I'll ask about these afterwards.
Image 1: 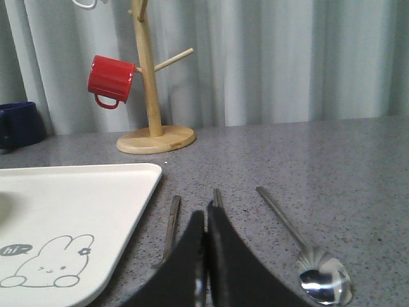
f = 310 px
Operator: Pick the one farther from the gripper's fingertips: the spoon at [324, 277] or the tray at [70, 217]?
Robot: The tray
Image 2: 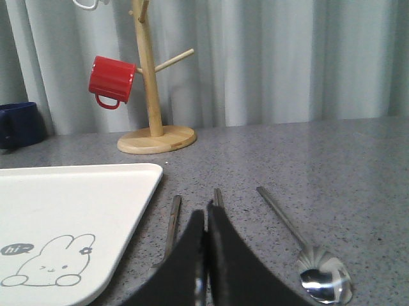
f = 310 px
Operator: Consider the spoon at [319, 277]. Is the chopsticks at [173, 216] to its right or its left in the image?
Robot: Left
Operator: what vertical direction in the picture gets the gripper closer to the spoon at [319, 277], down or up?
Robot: Down
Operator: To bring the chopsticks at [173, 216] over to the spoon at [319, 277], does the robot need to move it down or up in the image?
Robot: Down
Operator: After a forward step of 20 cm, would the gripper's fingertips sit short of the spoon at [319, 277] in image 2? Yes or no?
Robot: No
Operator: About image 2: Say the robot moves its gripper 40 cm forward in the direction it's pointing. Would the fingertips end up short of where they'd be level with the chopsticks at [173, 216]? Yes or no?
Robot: No
